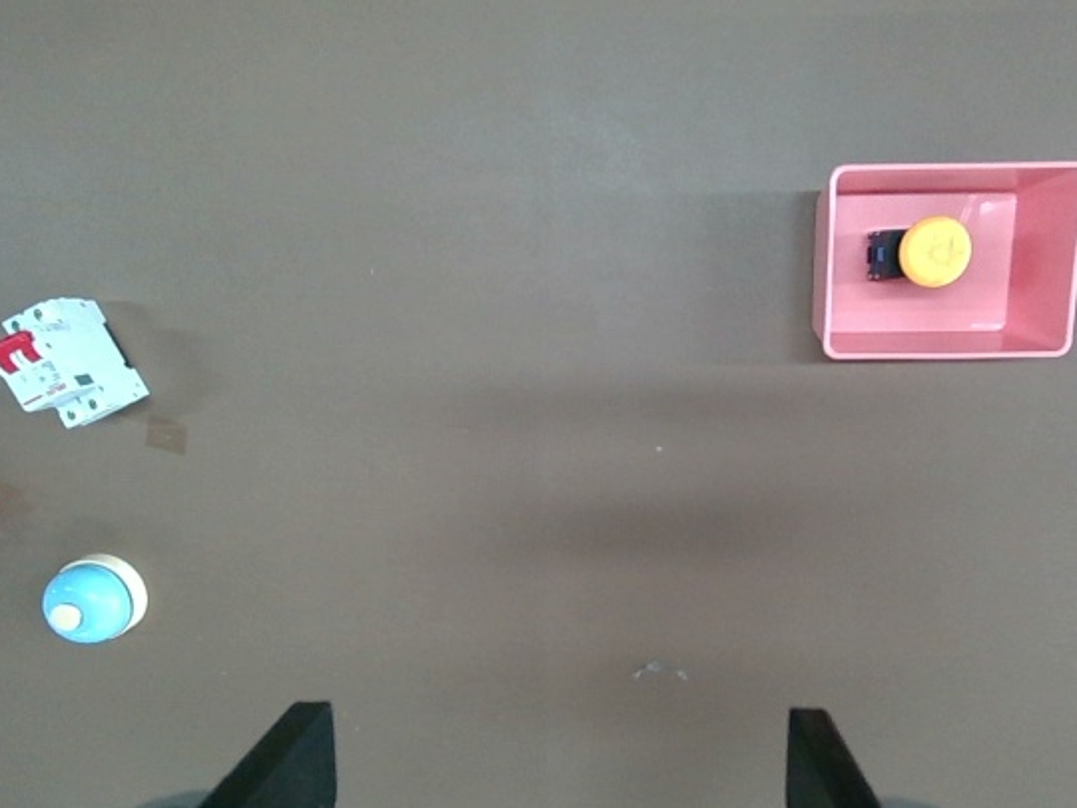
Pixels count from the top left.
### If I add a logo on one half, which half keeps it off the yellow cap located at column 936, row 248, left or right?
left

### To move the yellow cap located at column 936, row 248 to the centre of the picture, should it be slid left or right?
left

